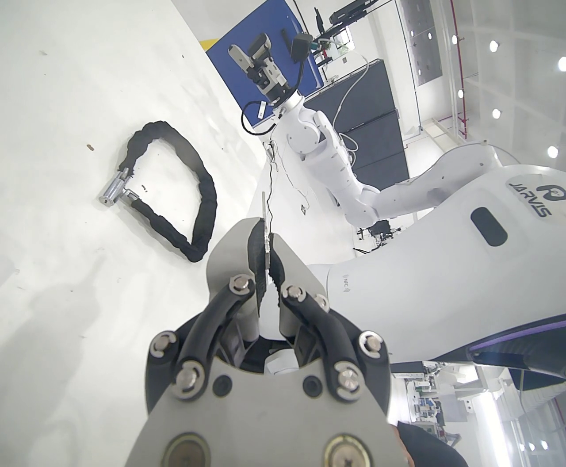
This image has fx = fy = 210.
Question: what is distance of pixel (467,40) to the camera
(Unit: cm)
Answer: 424.9 centimeters

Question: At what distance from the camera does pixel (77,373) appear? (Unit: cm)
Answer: 19.1 centimeters

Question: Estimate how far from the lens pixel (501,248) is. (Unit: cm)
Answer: 24.2 centimeters

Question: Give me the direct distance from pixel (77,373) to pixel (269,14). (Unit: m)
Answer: 1.293 meters

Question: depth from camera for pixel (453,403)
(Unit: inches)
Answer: 161.2 inches

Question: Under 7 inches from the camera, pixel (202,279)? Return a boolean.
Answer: False

